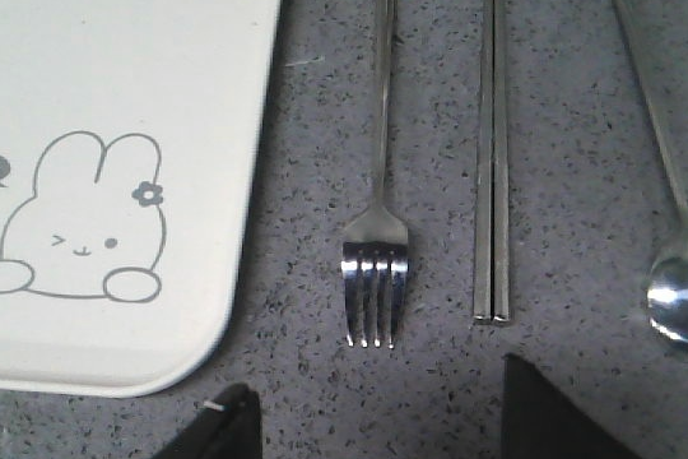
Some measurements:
Which way and how far, horizontally and vertically, to line the fingers up with the thin handle at pixel (636, 45) in centimetres? Round it. Answer in a sentence.
Answer:
The in-plane displacement between the gripper axis and the thin handle at pixel (636, 45) amounts to 11 cm to the right and 6 cm up.
What forward advance puts the fingertips level with the fork at pixel (375, 237) in centimetres? Round it. Answer in a sentence.
Answer:
Moving straight along its axis, the tool tip reaches the level of the fork at pixel (375, 237) after 12 cm.
How far to go forward till I'm level with the thin handle at pixel (636, 45) in centimetres? Round it. Answer in a sentence.
Answer:
Along the gripper's pointing direction, the thin handle at pixel (636, 45) lies ahead of the fingertips by 20 cm.
